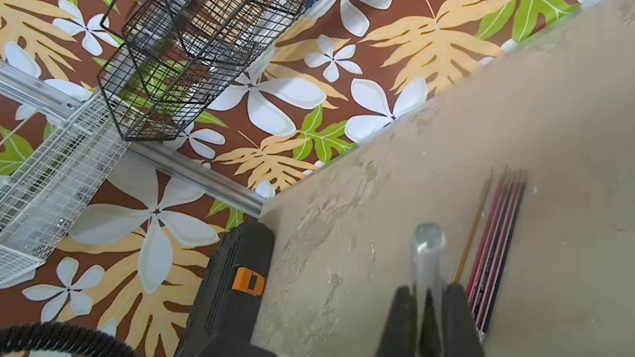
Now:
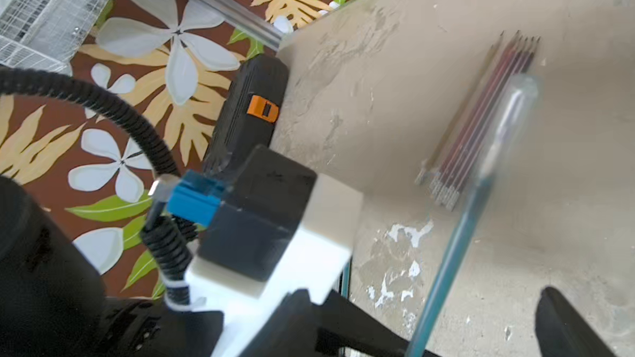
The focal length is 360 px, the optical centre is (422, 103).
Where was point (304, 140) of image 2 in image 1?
[299, 310]
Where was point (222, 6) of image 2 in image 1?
[204, 178]
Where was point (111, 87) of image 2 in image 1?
[76, 283]
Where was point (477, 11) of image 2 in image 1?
[464, 153]
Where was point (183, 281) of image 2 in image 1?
out of view
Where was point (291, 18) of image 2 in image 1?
[274, 182]
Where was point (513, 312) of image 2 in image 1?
out of view
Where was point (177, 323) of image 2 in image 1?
out of view
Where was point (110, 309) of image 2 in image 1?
out of view
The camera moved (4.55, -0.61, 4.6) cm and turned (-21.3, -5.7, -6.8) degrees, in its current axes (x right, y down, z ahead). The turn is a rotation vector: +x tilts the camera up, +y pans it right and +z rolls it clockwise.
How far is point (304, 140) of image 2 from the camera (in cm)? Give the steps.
In image 1: (299, 310)
Lens distortion: small, but non-square pixels can throw off triangulation
Estimated depth: about 61.7 cm
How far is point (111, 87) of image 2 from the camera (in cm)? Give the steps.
In image 1: (76, 283)
Lens distortion: small, but non-square pixels can throw off triangulation
Estimated depth: about 69.3 cm
